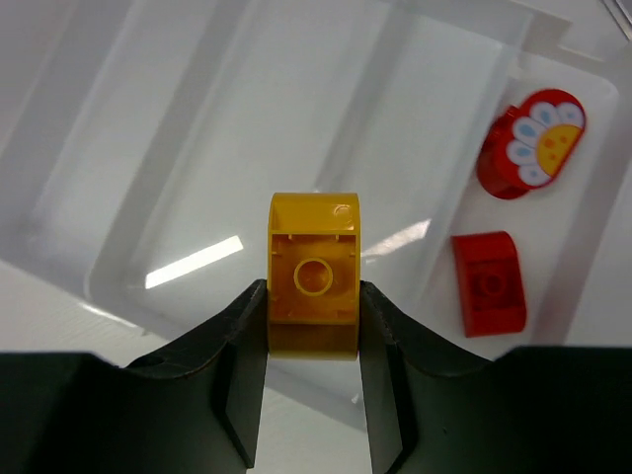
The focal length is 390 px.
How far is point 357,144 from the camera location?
258 mm

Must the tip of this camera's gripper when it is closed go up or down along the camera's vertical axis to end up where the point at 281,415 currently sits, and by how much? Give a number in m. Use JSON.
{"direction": "down", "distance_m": 0.093}

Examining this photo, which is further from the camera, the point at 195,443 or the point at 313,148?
the point at 313,148

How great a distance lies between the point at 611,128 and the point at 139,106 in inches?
12.50

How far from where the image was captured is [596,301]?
238mm

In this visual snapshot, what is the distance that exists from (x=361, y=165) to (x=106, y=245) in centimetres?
16.6

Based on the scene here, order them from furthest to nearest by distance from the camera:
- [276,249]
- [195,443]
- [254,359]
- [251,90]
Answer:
[251,90] > [276,249] > [254,359] > [195,443]

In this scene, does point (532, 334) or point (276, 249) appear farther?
point (532, 334)

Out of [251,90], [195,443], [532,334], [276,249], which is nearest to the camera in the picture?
[195,443]

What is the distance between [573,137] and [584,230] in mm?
62

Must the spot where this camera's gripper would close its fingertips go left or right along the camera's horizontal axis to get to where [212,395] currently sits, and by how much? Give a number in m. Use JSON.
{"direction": "left", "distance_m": 0.017}

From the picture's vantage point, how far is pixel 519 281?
221mm

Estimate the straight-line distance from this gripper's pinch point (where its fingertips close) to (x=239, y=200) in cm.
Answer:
13.0

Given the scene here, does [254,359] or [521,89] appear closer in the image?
[254,359]

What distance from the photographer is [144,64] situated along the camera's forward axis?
0.278 metres

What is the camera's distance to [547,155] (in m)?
0.217

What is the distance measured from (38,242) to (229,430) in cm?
26.4

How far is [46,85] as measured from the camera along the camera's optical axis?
250mm

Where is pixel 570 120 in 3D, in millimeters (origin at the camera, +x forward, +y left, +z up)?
(218, -146, 65)

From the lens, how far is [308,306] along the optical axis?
0.128 m

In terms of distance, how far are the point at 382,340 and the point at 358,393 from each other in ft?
0.560

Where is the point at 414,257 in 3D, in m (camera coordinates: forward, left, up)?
(0.247, -0.065, -0.014)

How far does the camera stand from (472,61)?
0.846ft

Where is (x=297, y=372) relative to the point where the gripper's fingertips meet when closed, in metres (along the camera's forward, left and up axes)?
(0.097, 0.009, -0.066)

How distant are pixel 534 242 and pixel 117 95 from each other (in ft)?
0.991

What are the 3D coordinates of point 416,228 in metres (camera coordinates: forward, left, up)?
(0.249, -0.066, 0.004)

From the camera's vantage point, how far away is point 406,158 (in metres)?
0.255
